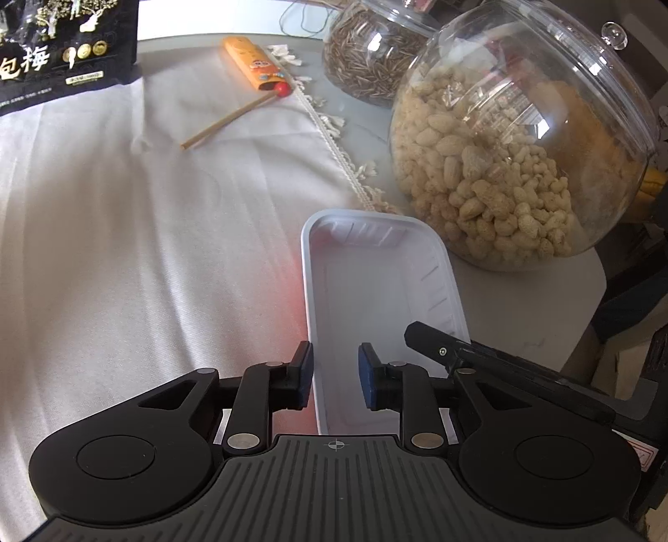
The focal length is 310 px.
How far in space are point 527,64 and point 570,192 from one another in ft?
0.381

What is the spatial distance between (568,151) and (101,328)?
1.232 feet

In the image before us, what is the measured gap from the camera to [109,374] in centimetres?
14.9

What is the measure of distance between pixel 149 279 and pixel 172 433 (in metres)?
0.160

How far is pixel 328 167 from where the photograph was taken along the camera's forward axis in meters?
0.292

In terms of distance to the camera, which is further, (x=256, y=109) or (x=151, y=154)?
(x=256, y=109)

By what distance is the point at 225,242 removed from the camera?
0.721 ft

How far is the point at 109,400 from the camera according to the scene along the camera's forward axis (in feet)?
0.466

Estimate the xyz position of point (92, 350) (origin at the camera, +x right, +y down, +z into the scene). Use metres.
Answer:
(-0.154, 0.048, 0.150)

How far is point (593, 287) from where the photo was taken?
469mm

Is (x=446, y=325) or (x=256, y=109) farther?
(x=256, y=109)

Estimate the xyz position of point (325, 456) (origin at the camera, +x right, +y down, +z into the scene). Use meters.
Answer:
(-0.002, 0.037, 0.057)

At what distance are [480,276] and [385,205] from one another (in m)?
0.130

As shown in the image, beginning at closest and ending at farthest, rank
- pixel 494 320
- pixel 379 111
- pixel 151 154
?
pixel 151 154
pixel 494 320
pixel 379 111

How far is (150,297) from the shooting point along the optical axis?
181 millimetres

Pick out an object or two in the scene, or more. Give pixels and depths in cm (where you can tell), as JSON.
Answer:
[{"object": "white rectangular plastic tray", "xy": [375, 282], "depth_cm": 21.7}, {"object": "black snack bag", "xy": [63, 46]}]

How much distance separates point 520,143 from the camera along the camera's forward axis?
0.205 m

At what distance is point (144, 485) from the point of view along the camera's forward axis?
0.135 feet
